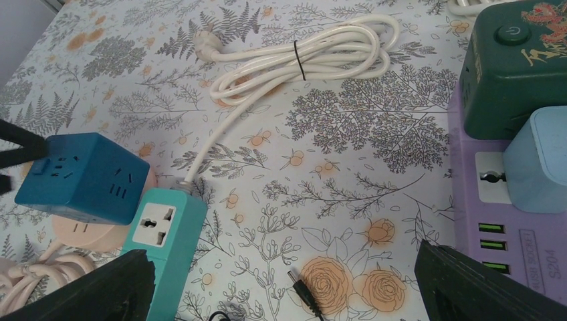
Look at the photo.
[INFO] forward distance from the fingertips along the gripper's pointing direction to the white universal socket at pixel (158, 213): 12.3 centimeters
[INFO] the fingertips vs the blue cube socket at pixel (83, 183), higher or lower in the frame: lower
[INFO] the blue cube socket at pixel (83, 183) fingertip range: 18.6 centimeters
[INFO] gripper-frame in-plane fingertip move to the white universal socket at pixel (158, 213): left: 11.1 centimeters, then down: 6.9 centimeters
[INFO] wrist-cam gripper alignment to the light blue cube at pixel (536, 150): right: 11.7 centimeters, then up: 1.9 centimeters
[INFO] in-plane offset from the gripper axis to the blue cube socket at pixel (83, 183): left: 15.1 centimeters, then down: 3.0 centimeters
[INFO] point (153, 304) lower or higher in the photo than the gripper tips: lower
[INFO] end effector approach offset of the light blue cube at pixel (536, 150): 5.7 centimeters
